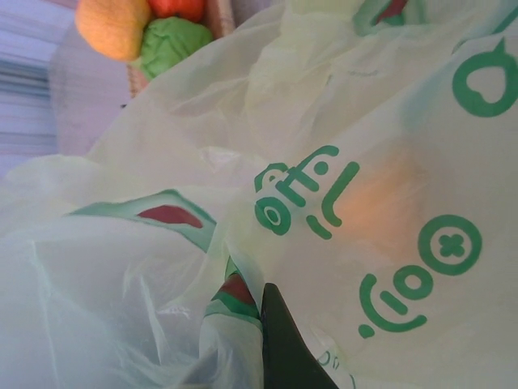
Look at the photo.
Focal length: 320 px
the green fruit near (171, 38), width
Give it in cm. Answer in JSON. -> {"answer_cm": 6}
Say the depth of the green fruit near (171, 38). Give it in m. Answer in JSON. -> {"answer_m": 0.28}
